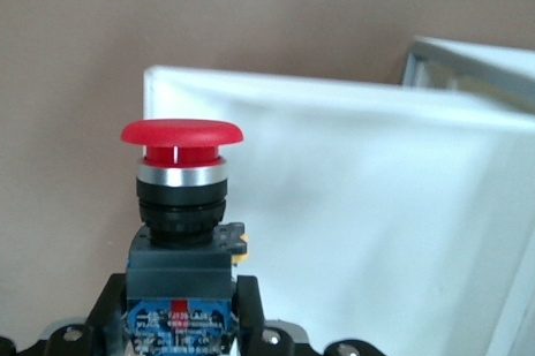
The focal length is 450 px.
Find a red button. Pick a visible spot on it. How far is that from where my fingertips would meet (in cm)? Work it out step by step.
Where the fingertips would meet: pixel (185, 302), depth ≈ 16.4 cm
Red button: pixel (178, 143), depth ≈ 14.1 cm
Forward = object depth - fingertip depth = 14.1 - 16.4 = -2.3 cm
Right of the fingertips ≈ -0.1 cm
Down from the fingertips ≈ -5.9 cm
Straight-line distance = sqrt(forward^2 + right^2 + down^2) = sqrt((-2.3)^2 + (-0.1)^2 + (-5.9)^2) = 6.3 cm
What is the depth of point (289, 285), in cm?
28.2
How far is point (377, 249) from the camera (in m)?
0.264
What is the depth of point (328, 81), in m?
0.392
